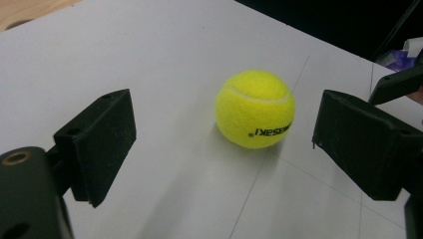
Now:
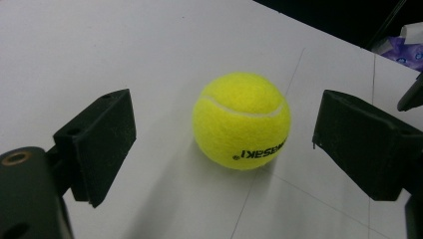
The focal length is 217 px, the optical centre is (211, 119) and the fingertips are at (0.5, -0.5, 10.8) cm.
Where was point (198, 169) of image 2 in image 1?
[217, 150]
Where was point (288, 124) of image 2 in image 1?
[293, 111]
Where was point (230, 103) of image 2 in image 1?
[247, 92]
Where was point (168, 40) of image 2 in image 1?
[189, 46]
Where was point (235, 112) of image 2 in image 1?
[252, 98]
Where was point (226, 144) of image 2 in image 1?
[244, 123]
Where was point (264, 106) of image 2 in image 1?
[274, 94]
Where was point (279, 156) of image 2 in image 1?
[285, 143]
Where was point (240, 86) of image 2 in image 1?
[255, 79]
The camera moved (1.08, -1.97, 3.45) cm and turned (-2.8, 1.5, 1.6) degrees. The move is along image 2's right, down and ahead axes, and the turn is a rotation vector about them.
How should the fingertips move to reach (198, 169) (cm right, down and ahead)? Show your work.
Match in image 1: (217, 150)
Lens distortion: small
With the camera's turn undone = (217, 150) rotated by (2.8, -1.5, -1.6) degrees = (212, 139)
Disparity in y = 139 - 169 = -30 px
Pixels from centre = 139 - 119 = 20 px
Depth = (focal length * move down - pixels from centre * move ahead) / disparity = (217 * (-1.97) - 20 * 3.45) / (-30) = (-427.49 - 69) / (-30) = -496.49 / (-30) = 16.5 cm
Right of the camera = (x - centre x) * depth / focal length = (198 - 211) * 16.5 / 217 = -1.0 cm
Down from the camera = (y - centre y) * depth / focal length = (169 - 119) * 16.5 / 217 = 3.8 cm
From the fingertips = (right, down, depth) - fingertips = (-1.0, 3.8, 16.5) - (0.5, -0.5, 10.8) = (-1.5, 4.3, 5.7) cm
Between the fingers? no
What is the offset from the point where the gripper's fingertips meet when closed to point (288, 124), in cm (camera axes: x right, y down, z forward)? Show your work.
Match in image 1: (293, 111)
Lens distortion: small
With the camera's turn undone = (293, 111) rotated by (2.8, -1.5, -1.6) degrees = (286, 98)
Disparity in y = 98 - 124 = -26 px
Pixels from centre = 98 - 119 = -21 px
Depth = (focal length * move down - pixels from centre * move ahead) / disparity = (217 * (-1.97) - (-21) * 3.45) / (-26) = (-427.49 - (-72.45)) / (-26) = -355.04 / (-26) = 13.7 cm
Right of the camera = (x - centre x) * depth / focal length = (288 - 211) * 13.7 / 217 = 4.9 cm
Down from the camera = (y - centre y) * depth / focal length = (124 - 119) * 13.7 / 217 = 0.3 cm
From the fingertips = (right, down, depth) - fingertips = (4.9, 0.3, 13.7) - (0.5, -0.5, 10.8) = (4.4, 0.8, 2.9) cm
Between the fingers? no
